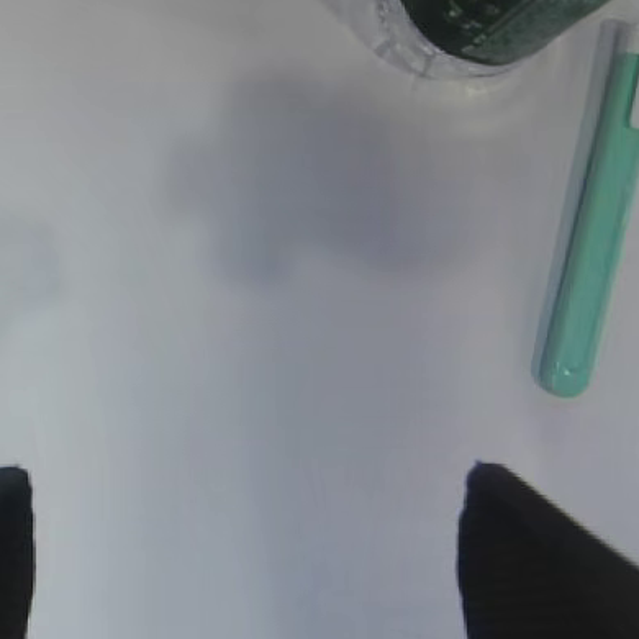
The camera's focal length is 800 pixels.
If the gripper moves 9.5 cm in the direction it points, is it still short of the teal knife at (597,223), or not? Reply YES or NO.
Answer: YES
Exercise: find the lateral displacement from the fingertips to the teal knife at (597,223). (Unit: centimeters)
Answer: 11.7 cm right
